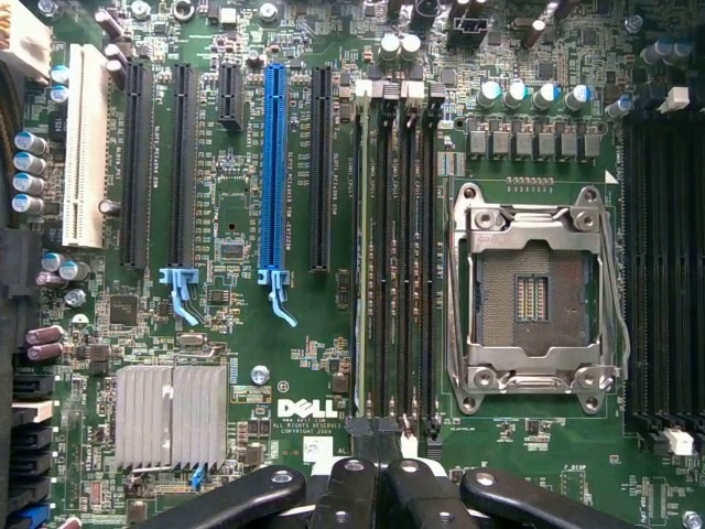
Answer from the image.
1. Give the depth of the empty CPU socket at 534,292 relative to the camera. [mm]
Around 195 mm.
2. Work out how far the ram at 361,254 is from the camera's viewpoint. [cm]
Its depth is about 19.0 cm.
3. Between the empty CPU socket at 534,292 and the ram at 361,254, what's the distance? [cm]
They're about 8.0 cm apart.
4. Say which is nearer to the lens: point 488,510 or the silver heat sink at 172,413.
Point 488,510, I think.
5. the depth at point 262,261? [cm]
It's 18.7 cm away.
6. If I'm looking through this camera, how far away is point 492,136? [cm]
19.4 cm or so.
